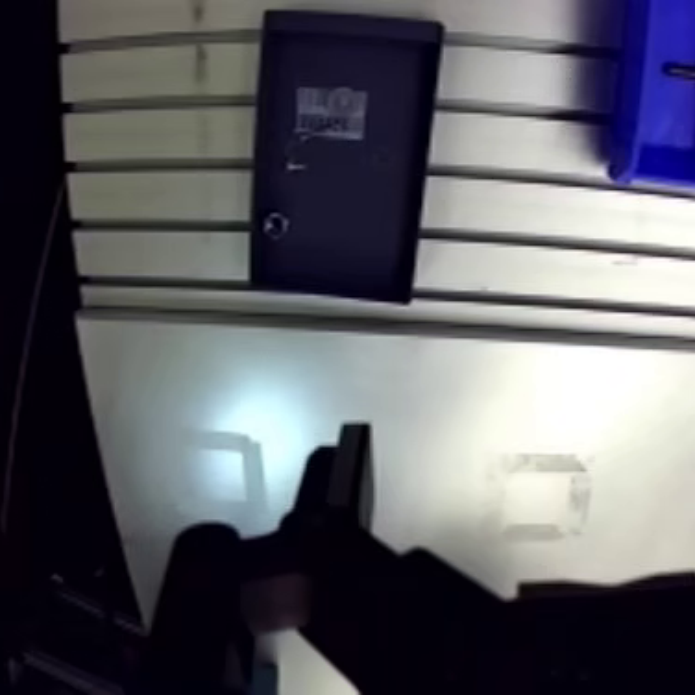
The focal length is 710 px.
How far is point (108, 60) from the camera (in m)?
0.48
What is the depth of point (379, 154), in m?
0.51
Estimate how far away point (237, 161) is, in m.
0.52
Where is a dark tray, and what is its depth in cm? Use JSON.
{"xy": [350, 65], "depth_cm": 48.0}
